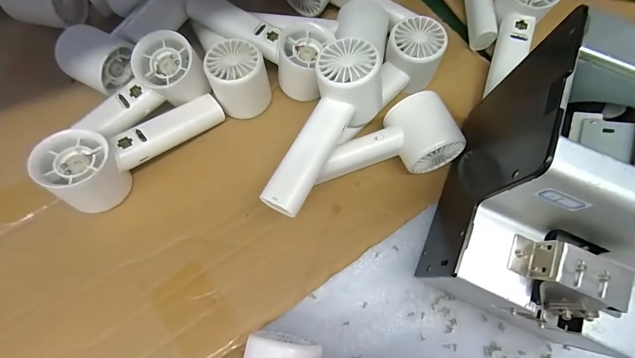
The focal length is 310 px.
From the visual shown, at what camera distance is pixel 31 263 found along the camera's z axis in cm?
26.7

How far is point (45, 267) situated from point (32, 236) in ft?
0.122

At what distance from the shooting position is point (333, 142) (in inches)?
10.32

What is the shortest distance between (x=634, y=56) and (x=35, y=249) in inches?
18.23

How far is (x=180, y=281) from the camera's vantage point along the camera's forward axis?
26.3cm

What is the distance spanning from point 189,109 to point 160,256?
0.141 meters

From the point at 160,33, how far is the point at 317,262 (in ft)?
0.841

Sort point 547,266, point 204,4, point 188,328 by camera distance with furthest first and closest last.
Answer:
point 204,4 > point 188,328 > point 547,266

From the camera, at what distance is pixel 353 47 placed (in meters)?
0.263

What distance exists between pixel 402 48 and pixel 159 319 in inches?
12.65

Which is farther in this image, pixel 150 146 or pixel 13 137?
pixel 13 137

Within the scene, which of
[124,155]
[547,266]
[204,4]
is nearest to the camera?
[547,266]

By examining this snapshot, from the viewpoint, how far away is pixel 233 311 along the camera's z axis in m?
0.254

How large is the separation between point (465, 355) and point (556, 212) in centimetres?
13.7

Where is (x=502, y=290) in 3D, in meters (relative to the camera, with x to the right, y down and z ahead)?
(0.153, 0.092, 0.257)

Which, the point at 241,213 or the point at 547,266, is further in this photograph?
the point at 241,213

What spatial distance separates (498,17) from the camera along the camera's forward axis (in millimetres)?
348

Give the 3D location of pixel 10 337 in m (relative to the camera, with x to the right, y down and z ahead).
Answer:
(-0.244, 0.126, 0.248)

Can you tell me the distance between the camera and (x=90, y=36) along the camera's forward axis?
0.305m

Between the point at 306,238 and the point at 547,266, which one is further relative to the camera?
the point at 306,238

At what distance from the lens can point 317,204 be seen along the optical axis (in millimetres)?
292

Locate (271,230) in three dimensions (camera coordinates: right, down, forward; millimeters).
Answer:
(-42, 46, 282)

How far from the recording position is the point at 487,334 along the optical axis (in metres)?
0.262
